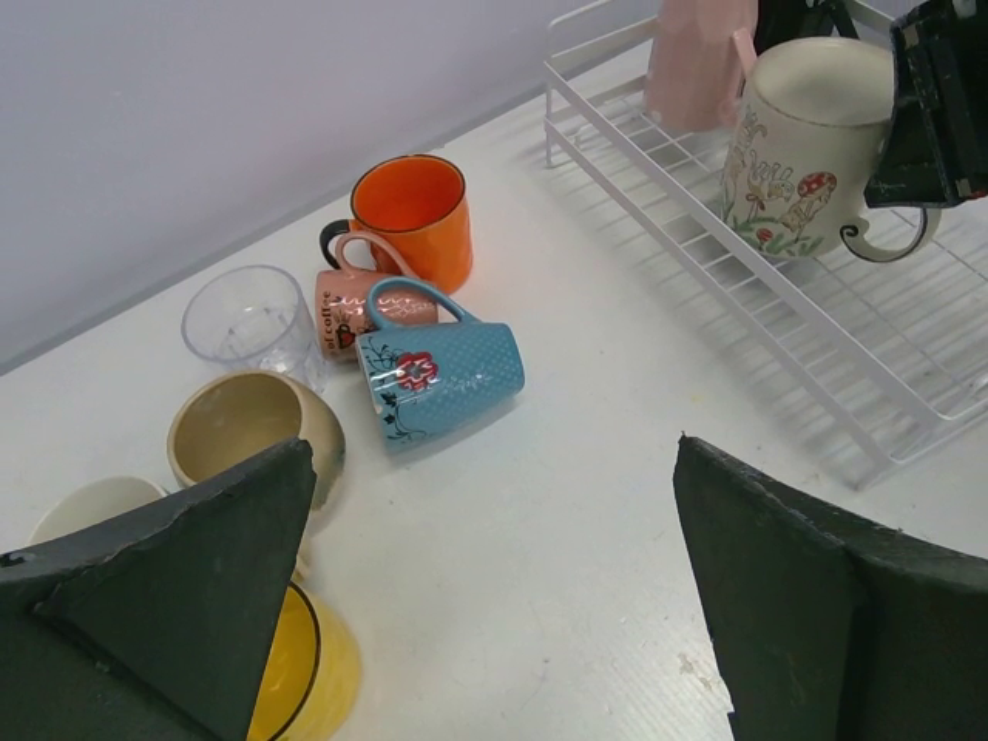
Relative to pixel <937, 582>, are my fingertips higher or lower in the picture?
higher
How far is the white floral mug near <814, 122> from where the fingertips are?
approximately 34.9 cm
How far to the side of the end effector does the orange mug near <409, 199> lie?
7.6 cm to the left
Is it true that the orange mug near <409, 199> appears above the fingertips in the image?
yes
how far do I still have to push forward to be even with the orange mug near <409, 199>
approximately 35.4 cm
